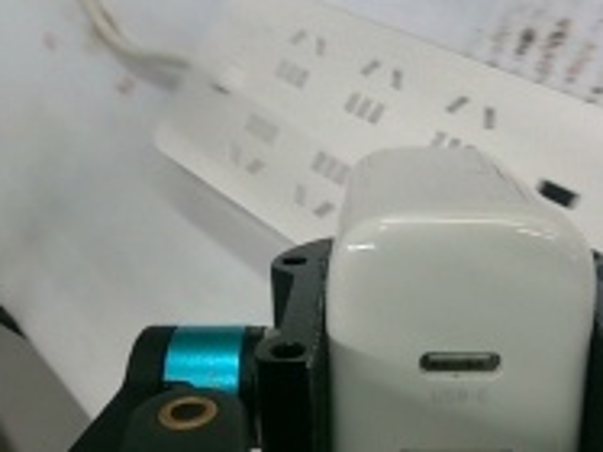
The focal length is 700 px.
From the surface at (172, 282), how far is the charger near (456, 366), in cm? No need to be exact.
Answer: 27
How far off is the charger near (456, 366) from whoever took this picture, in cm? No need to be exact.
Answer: 8
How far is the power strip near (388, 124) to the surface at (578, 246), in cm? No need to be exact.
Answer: 18
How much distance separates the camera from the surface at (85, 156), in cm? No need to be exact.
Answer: 40
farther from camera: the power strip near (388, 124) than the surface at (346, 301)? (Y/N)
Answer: Y
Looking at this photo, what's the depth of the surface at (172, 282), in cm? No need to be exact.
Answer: 33
